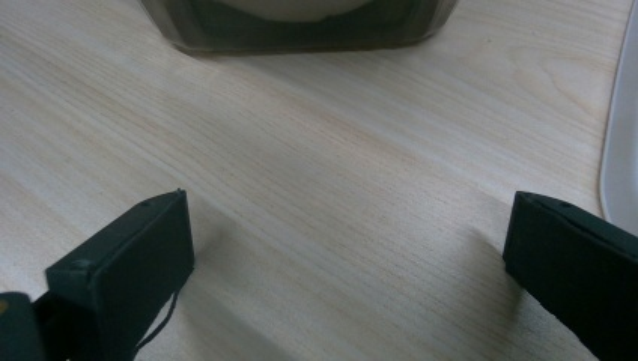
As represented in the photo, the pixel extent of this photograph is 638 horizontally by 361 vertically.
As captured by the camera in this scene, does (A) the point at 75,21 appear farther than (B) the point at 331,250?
Yes

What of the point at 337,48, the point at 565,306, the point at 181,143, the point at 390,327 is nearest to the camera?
the point at 565,306

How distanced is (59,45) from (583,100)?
0.215 meters

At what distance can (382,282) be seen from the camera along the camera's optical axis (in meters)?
0.095

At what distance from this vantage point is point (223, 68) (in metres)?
0.133

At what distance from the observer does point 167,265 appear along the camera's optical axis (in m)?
0.071

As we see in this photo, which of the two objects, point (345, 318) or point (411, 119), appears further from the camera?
point (411, 119)

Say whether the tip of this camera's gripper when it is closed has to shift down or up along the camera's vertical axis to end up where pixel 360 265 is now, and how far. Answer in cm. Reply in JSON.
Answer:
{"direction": "down", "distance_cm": 1.9}

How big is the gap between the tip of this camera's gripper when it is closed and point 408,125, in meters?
0.037

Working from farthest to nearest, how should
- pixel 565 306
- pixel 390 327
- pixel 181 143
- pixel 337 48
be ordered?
pixel 337 48
pixel 181 143
pixel 390 327
pixel 565 306

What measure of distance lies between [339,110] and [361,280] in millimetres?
62

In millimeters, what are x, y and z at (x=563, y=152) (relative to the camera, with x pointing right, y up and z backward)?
(86, 10, -115)

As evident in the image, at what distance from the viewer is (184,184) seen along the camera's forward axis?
10.9cm

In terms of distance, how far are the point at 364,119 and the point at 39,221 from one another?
11.3 centimetres

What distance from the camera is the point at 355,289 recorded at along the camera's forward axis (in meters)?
0.094

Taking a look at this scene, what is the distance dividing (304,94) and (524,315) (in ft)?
0.333

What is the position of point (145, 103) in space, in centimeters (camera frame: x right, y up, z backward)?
(-6.6, 3.0, -12.5)

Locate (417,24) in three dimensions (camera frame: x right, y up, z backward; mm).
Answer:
(39, 60, -127)

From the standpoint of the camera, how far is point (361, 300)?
93 mm

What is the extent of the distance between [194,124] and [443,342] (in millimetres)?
107

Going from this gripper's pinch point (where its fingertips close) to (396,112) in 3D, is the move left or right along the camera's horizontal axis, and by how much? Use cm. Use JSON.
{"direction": "right", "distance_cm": 2.0}

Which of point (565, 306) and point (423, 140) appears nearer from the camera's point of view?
point (565, 306)

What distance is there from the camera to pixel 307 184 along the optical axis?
0.109m

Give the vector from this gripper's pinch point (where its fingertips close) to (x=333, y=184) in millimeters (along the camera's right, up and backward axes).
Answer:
(-4, 5, 3)

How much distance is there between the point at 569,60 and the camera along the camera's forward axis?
0.441 ft

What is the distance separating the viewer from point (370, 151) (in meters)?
0.115

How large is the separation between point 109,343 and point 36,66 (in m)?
0.135
